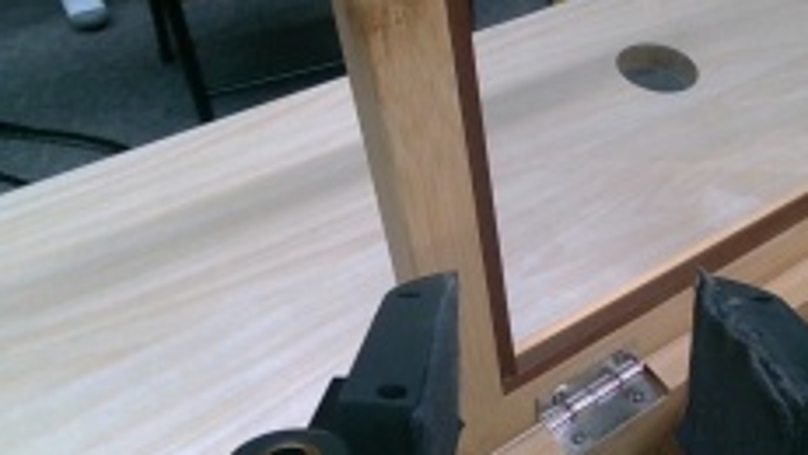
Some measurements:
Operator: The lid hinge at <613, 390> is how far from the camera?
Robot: 0.22m
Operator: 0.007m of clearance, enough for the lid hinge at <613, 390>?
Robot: No
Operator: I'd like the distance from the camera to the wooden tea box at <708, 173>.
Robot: 0.23m
